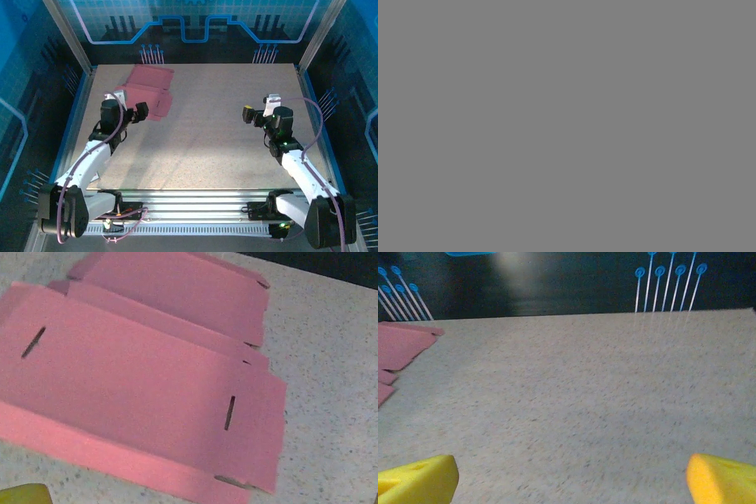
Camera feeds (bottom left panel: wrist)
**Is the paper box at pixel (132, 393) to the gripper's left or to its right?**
The paper box at pixel (132, 393)? left.

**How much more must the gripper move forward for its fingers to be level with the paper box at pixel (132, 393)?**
Roughly 7.8 in.

